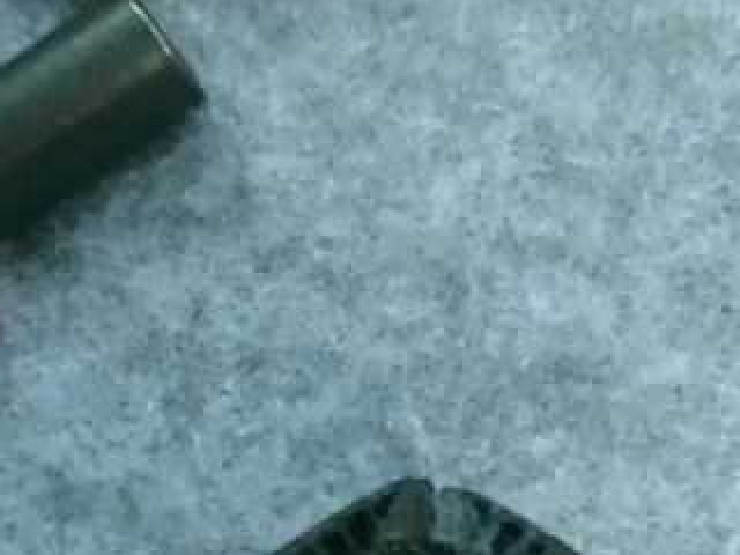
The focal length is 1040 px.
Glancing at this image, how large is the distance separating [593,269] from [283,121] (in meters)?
0.048

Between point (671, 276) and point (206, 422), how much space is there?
6.5 centimetres

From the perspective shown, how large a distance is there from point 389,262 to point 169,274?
30 mm

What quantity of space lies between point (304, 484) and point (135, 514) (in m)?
0.022

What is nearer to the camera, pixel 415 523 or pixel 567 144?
pixel 415 523

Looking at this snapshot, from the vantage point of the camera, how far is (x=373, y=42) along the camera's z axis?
148 millimetres

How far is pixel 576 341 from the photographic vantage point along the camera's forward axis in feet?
0.450

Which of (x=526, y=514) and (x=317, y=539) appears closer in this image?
(x=317, y=539)

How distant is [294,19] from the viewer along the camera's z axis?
151mm

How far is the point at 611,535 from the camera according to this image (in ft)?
0.434

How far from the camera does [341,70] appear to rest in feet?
0.487

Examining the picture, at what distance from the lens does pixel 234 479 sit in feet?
0.458

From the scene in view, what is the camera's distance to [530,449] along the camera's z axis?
135mm

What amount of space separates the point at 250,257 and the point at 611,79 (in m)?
0.055

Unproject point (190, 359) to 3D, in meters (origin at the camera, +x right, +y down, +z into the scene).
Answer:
(-0.024, 0.011, 0.144)

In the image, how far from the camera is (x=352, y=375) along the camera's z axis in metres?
0.140

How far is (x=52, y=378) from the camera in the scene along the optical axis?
5.74 inches

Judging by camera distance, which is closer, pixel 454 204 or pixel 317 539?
pixel 317 539

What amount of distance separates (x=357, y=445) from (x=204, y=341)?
0.082ft

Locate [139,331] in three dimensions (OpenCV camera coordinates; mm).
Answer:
(-31, 7, 145)

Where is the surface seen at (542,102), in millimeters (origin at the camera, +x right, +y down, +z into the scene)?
(24, -24, 144)
